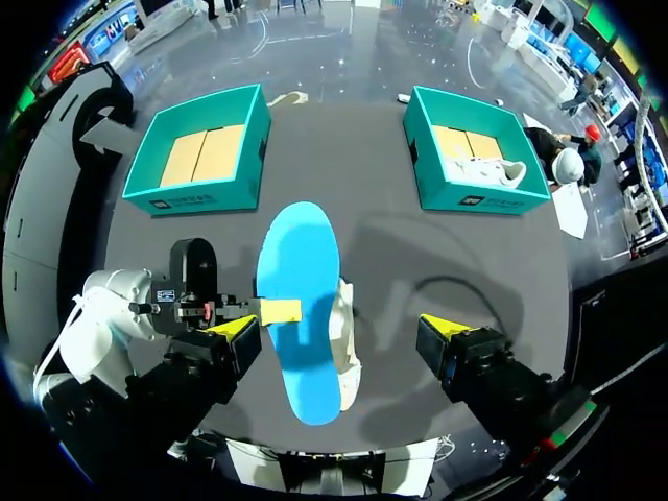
Question: the spot at pixel x=327, y=388 vs the spot at pixel x=259, y=227, which is further away
Answer: The spot at pixel x=259, y=227.

Question: the spot at pixel x=154, y=288 vs the spot at pixel x=406, y=271, which is further away
Answer: The spot at pixel x=406, y=271.

Question: the spot at pixel x=348, y=324 vs the spot at pixel x=404, y=170, which is further away
Answer: The spot at pixel x=404, y=170.

Question: Camera distance of the spot at pixel x=342, y=145? Round it.
Answer: 55 cm.

Question: Please estimate how far the spot at pixel x=342, y=145 lies from the spot at pixel x=154, y=288. Round it.
Answer: 52 cm.

